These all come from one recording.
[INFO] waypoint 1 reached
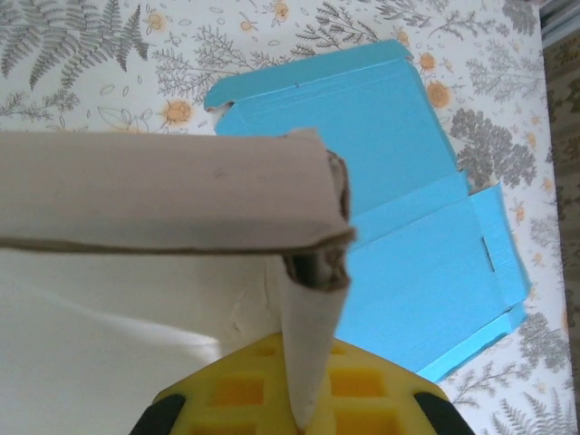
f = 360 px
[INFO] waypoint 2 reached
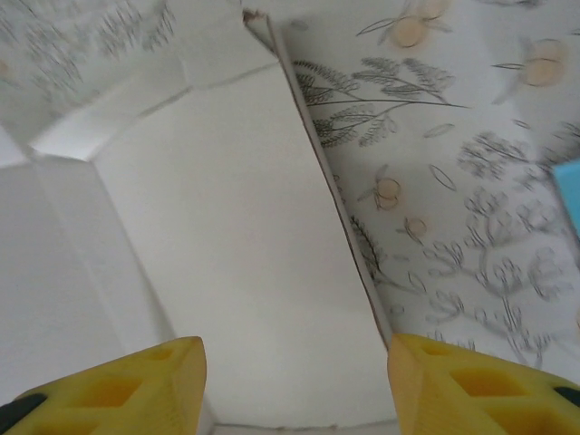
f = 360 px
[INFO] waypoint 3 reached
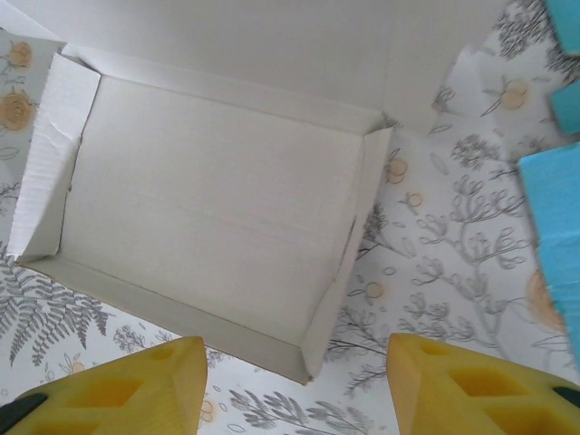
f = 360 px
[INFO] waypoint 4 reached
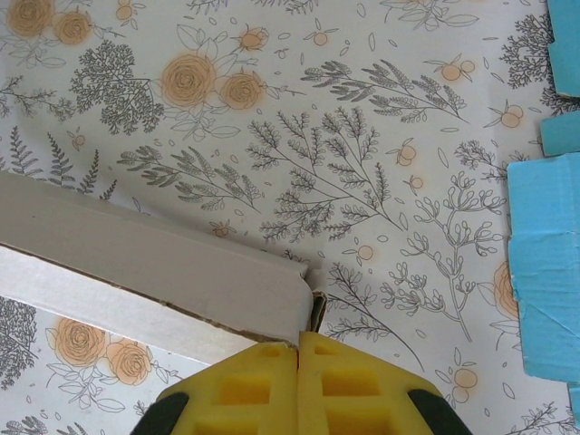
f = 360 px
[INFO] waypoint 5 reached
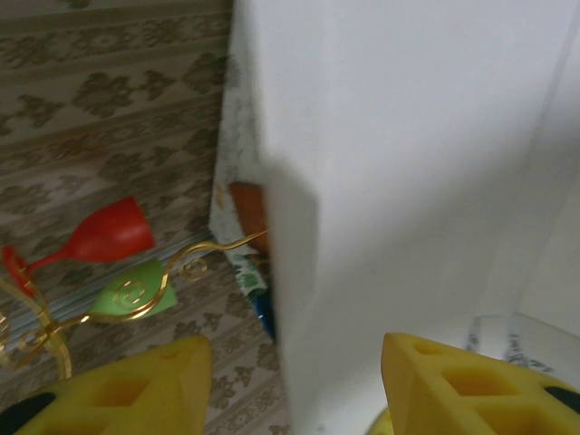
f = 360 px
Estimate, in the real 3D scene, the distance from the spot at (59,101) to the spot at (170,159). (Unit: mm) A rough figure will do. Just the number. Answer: 207
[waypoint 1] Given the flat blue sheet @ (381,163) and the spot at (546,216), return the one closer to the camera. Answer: flat blue sheet @ (381,163)
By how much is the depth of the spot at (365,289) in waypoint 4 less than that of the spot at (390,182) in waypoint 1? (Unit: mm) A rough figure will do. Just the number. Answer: 111
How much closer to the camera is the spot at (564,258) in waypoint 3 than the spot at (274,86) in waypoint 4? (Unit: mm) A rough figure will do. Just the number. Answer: 73
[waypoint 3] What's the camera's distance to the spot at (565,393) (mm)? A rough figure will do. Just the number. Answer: 61
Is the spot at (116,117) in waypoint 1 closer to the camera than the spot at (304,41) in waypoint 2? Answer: No.
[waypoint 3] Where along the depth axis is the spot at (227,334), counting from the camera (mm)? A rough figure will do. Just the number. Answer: 205
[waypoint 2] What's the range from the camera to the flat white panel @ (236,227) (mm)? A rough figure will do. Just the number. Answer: 180
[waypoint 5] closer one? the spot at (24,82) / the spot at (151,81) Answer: spot at (24,82)
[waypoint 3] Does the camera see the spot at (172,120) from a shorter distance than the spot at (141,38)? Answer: No.
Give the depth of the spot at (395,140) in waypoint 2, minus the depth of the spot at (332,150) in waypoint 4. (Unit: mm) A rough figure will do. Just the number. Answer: -90
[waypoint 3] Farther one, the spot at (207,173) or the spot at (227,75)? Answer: spot at (207,173)
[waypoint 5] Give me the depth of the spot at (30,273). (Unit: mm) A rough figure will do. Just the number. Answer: 458
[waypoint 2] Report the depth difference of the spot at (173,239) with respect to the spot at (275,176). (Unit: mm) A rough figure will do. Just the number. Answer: 31
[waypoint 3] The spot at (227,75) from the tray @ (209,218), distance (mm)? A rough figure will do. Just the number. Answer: 85
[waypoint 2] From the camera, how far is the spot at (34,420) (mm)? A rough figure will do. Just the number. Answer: 57
